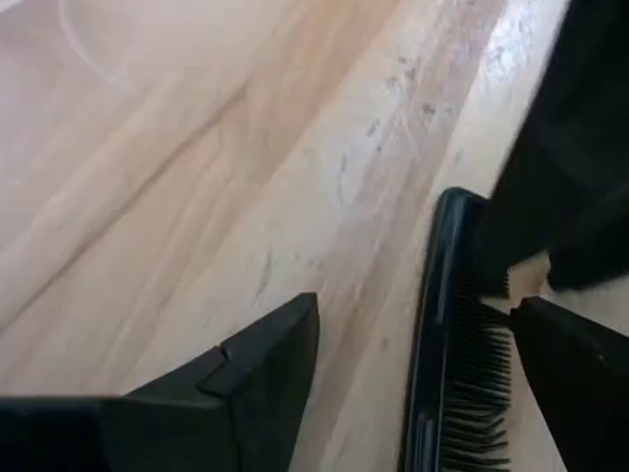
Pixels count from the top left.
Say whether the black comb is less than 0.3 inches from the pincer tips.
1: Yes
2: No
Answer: 2: No
